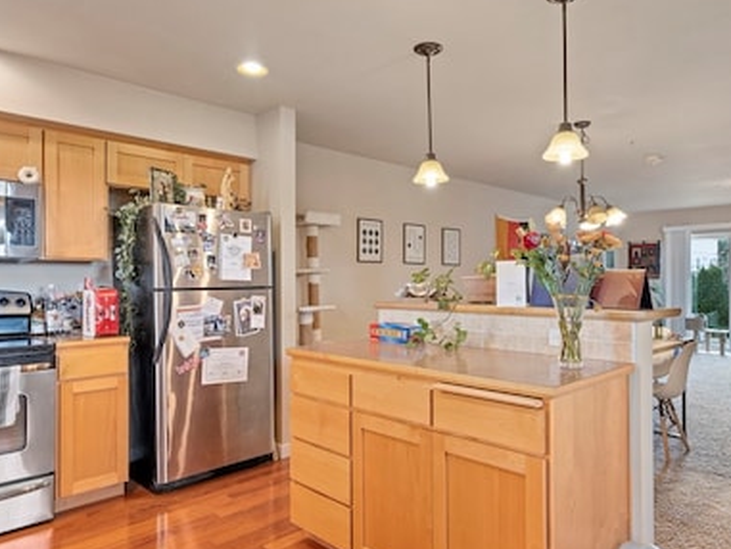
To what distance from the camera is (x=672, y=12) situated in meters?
2.27

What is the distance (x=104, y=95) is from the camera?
320 centimetres

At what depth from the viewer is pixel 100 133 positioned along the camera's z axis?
3269 mm

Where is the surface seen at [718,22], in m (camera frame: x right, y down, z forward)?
(1.66, -1.19, 2.35)

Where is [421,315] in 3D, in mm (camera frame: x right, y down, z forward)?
(306, 221, 2756)

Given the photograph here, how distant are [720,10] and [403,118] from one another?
2086 millimetres

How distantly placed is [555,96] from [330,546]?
297 cm

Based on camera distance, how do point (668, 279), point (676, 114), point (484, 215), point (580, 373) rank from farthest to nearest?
point (668, 279), point (484, 215), point (676, 114), point (580, 373)

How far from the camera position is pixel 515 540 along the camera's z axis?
1.61 meters

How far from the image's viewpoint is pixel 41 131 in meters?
3.09

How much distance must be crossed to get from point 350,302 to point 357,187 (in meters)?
1.12

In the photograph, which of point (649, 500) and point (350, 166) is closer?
point (649, 500)

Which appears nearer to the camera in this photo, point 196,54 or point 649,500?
point 649,500

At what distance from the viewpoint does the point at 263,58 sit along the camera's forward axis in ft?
9.45

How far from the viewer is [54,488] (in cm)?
282

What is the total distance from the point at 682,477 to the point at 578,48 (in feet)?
8.48

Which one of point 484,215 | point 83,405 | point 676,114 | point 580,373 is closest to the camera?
point 580,373

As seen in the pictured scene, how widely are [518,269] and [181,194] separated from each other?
2.18 meters

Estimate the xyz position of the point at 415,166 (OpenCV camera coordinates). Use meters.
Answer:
(0.55, -1.15, 5.48)

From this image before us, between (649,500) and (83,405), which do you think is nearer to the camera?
(649,500)

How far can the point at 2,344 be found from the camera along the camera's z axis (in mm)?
2799

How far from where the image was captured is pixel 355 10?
7.73 ft

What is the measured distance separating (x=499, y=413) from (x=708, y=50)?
236 centimetres
